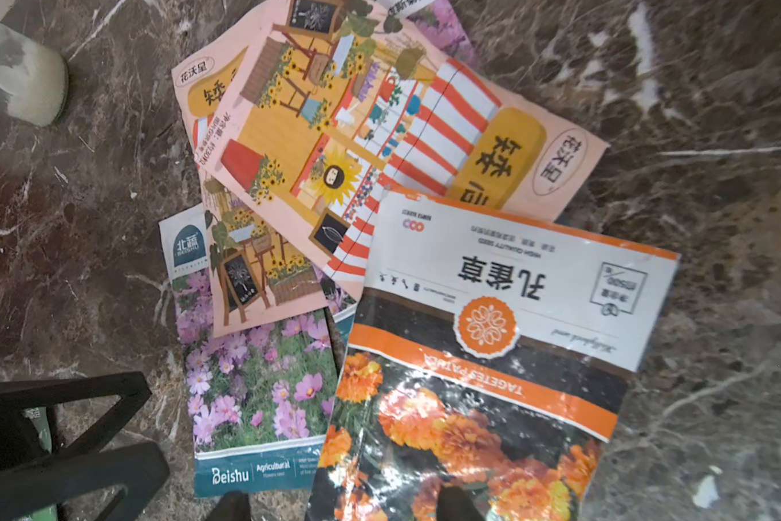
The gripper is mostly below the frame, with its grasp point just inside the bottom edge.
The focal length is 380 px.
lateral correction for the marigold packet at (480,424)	right
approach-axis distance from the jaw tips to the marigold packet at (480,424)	6 cm
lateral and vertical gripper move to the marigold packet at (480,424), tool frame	right by 6 cm, then down by 4 cm
